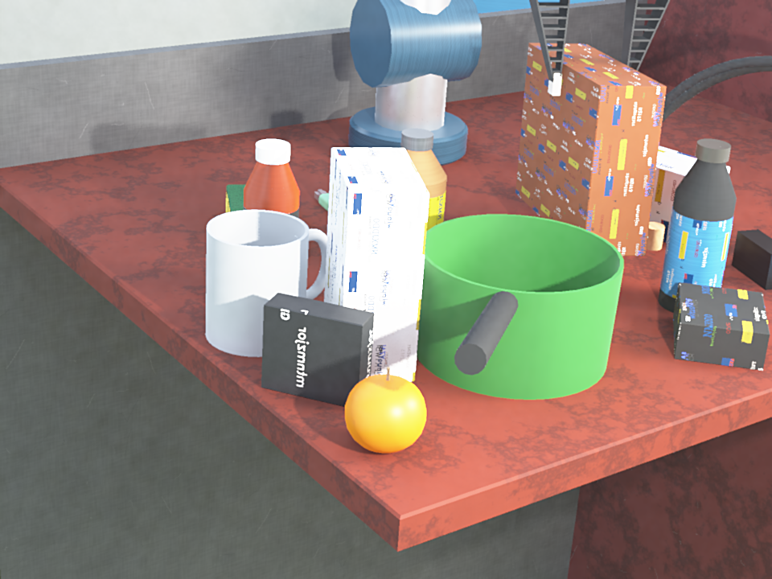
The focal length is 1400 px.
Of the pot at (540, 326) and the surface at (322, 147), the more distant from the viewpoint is the surface at (322, 147).
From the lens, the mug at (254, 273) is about 114 cm away.
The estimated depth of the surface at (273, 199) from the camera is 123 cm.
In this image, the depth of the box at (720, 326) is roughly 120 cm.
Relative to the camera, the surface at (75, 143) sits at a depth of 159 cm.
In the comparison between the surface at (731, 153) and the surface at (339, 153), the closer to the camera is the surface at (339, 153).
